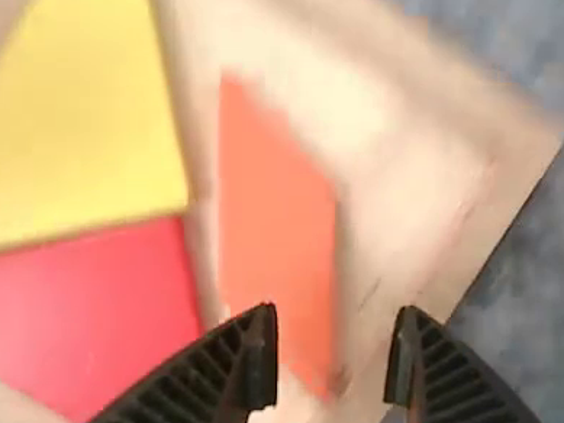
<question>Is the spot at (231, 105) farther from the camera than the spot at (405, 341), or is it the other way around?</question>
<answer>It's the spot at (231, 105).</answer>
<question>Estimate the camera's range to the spot at (108, 103). No need to be exact.</question>
<answer>Roughly 145mm from the viewpoint.</answer>
<question>Looking at this photo, what's the depth of the spot at (484, 19)? No need to be exact.</question>
<answer>Depth: 152mm.</answer>
<question>Let me know the depth of the spot at (18, 222). No need to be exact.</question>
<answer>146mm from the camera.</answer>
